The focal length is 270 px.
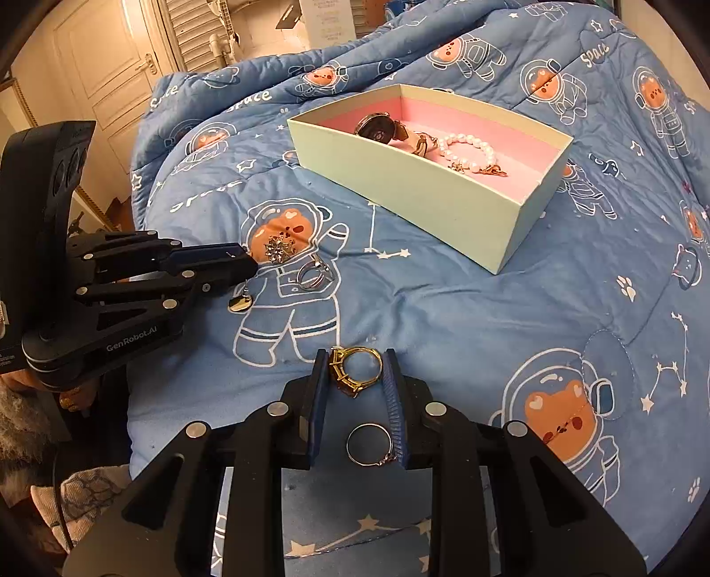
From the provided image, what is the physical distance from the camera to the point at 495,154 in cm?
20.3

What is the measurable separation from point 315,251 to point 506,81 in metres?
0.36

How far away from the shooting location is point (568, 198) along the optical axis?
0.554 feet

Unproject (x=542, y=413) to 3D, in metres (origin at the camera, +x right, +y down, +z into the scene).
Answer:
(0.087, 0.059, 0.094)

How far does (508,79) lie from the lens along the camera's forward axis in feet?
0.81

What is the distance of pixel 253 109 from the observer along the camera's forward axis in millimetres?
312

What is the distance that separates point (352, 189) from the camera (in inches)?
7.65

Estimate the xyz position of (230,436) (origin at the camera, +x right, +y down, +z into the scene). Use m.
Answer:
(-0.037, 0.045, 0.067)

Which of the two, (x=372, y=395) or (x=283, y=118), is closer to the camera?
(x=372, y=395)

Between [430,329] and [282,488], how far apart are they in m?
0.10

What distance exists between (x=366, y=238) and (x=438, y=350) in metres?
0.08

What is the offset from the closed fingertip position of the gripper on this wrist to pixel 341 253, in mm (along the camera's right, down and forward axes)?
(-9, -56, 29)

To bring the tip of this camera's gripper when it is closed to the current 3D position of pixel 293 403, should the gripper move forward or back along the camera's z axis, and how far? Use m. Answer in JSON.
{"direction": "back", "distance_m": 0.047}

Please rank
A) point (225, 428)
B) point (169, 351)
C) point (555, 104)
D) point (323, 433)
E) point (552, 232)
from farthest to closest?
point (555, 104) > point (552, 232) > point (169, 351) > point (323, 433) > point (225, 428)

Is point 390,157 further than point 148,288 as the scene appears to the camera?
Yes

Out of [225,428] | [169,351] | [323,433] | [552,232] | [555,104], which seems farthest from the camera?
[555,104]

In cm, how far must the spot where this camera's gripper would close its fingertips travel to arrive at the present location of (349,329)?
1.7

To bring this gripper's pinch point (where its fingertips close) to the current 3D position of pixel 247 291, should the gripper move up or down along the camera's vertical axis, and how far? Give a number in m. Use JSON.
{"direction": "up", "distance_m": 0.034}

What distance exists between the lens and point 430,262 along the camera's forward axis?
14.8 centimetres

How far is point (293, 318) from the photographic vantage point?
135mm

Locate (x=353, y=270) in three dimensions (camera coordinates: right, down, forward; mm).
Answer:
(0, -9, 150)

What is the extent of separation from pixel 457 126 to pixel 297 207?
188 mm

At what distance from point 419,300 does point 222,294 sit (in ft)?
0.36

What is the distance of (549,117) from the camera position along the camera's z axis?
9.40 inches

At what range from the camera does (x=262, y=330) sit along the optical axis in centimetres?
13.2

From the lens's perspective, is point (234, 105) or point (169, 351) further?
point (234, 105)

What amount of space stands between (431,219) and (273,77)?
1.223 feet
